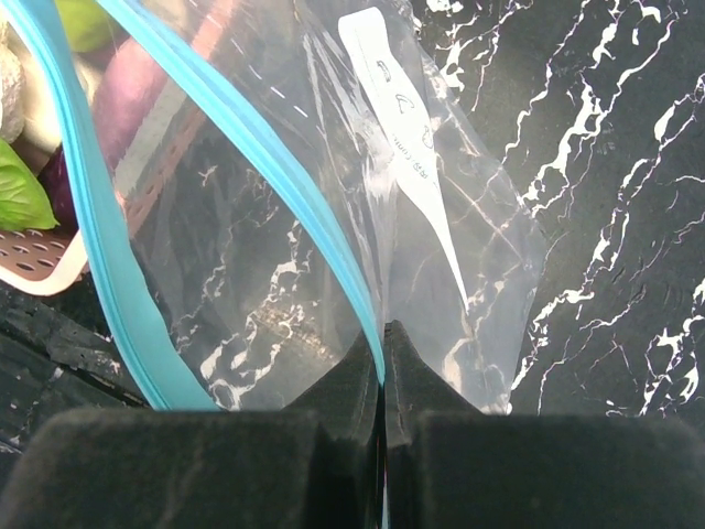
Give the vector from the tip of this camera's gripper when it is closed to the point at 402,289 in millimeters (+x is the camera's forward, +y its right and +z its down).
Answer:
(184, 26, -3)

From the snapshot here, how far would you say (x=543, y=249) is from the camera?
0.33m

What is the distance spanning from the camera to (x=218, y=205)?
0.33 meters

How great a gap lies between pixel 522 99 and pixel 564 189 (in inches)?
2.73

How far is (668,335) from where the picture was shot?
33.8 cm

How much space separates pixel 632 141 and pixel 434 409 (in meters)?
0.33

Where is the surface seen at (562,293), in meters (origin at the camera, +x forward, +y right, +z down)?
(0.335, 0.152, 0.021)

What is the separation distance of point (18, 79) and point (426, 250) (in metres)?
0.24

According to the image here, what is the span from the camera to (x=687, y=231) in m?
0.33

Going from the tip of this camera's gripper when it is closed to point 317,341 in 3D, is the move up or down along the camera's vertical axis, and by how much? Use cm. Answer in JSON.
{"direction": "down", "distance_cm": 3.3}

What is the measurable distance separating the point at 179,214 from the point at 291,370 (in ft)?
0.43

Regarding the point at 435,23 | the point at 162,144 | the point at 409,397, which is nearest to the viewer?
the point at 409,397

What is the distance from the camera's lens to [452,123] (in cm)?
32.5

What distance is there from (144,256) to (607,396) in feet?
1.13

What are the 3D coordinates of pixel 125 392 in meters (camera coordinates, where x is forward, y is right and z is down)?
(0.344, -0.158, 0.090)

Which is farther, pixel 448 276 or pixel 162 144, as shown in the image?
pixel 448 276

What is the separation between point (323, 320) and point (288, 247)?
0.06 meters

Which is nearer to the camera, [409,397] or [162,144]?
[409,397]

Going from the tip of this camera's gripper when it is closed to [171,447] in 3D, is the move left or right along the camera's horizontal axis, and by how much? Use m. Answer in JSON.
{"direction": "left", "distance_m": 0.022}

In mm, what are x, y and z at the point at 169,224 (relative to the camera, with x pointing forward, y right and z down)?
(329, -122, -27)

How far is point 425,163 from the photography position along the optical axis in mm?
325

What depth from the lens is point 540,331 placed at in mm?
337

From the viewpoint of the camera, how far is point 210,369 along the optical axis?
13.20 inches

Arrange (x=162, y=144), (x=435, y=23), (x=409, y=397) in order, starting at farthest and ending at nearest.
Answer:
(x=435, y=23)
(x=162, y=144)
(x=409, y=397)

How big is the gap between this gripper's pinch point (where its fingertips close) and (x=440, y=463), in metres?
0.12

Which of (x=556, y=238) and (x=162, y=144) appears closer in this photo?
(x=162, y=144)

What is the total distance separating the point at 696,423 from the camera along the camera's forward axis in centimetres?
34.3
